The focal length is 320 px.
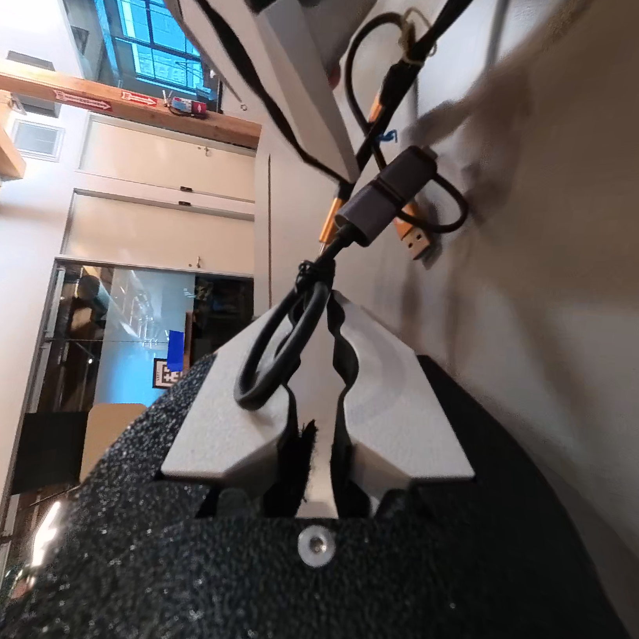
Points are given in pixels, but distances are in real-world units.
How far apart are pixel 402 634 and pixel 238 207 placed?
4937mm

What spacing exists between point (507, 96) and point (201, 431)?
0.147 metres

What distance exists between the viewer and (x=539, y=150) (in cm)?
10.2

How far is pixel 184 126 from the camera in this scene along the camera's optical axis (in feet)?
10.599

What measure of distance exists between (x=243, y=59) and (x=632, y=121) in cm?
13.8

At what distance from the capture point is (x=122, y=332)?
358.1 centimetres

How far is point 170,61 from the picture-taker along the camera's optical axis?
4.529 meters

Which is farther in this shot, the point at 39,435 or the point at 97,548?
the point at 39,435

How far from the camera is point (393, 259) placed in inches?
6.93

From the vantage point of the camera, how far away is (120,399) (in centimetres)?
335.7

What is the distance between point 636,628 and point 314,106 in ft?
0.571

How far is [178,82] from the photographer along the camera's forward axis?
466.5cm

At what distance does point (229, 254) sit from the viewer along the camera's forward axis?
14.257 feet

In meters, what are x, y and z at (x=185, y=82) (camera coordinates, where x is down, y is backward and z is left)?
(-3.452, -4.661, 1.980)

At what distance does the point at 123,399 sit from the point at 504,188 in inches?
158.89

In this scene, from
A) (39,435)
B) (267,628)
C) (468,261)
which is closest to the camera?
(267,628)

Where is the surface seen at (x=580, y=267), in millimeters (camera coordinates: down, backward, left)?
(-14, -89, -71)

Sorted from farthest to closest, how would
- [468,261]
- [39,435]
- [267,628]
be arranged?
[39,435] > [468,261] > [267,628]

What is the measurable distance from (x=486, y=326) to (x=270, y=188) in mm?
509

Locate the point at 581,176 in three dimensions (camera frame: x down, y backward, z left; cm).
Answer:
(-4.0, -9.0, -7.2)

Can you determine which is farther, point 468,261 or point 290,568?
point 468,261

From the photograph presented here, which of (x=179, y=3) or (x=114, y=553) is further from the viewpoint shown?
(x=179, y=3)

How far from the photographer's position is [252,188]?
479.9 cm
